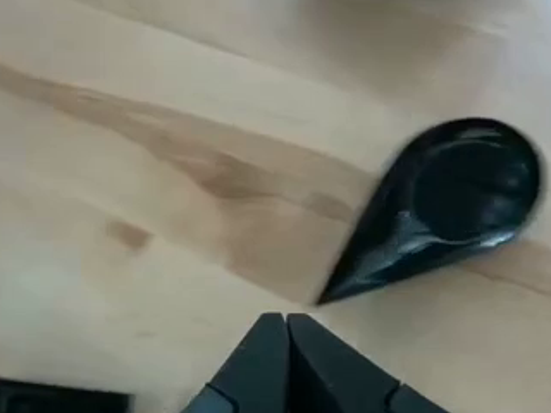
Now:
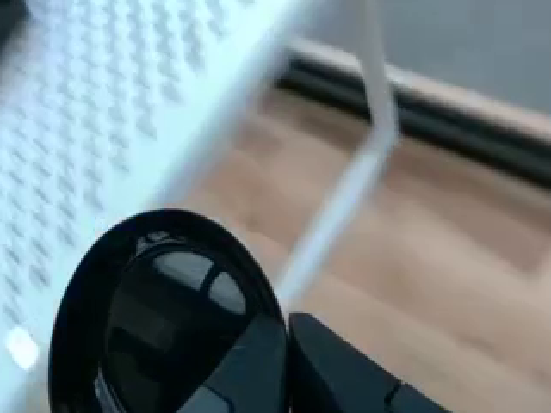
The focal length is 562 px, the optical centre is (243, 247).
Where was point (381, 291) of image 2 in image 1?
out of view
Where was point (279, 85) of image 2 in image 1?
out of view
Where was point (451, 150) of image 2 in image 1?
out of view
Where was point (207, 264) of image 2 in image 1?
out of view
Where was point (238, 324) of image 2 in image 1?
moved
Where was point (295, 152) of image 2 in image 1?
out of view
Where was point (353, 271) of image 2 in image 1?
out of view
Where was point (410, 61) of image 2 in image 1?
out of view
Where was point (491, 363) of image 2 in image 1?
out of view
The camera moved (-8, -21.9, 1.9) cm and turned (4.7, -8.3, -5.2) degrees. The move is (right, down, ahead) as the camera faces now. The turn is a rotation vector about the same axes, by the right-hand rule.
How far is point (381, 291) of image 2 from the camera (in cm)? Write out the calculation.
In image 1: out of view, so can't triangulate
Estimated depth: about 30.6 cm
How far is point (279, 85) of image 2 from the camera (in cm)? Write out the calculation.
In image 1: out of view, so can't triangulate
Estimated depth: about 38.1 cm
